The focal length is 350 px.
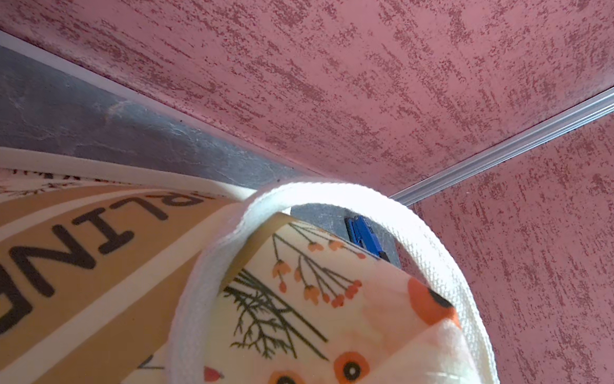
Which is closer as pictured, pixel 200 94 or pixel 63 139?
pixel 63 139

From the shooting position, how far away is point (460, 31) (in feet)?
1.561

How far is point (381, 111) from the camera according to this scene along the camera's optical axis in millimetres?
593

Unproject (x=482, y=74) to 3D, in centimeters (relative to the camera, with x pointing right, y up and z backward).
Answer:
(27.9, 17.0, -56.9)

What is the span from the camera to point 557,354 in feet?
2.257

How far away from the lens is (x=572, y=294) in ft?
2.287

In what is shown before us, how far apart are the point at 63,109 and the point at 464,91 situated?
55.4cm

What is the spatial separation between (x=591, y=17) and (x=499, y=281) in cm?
50.9

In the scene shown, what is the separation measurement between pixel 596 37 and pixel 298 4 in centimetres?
48.0

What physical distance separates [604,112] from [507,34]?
42.1 centimetres

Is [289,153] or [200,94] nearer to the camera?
[200,94]

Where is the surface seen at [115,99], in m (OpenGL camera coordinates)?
(-0.204, 0.091, -0.406)

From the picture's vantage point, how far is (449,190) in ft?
2.950

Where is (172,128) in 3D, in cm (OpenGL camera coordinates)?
(-16.2, 6.8, -45.0)

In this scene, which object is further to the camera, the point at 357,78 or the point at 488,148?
the point at 488,148

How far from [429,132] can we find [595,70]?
302 mm

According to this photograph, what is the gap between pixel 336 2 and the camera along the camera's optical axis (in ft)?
1.321

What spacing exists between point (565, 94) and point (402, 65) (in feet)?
1.366

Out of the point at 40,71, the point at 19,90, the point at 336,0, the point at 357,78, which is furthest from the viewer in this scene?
the point at 357,78

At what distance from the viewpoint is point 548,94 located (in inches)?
26.51

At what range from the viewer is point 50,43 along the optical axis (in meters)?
0.383

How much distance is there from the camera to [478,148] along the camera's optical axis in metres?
0.819

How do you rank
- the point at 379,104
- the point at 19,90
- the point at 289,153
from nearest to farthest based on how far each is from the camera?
the point at 19,90
the point at 379,104
the point at 289,153
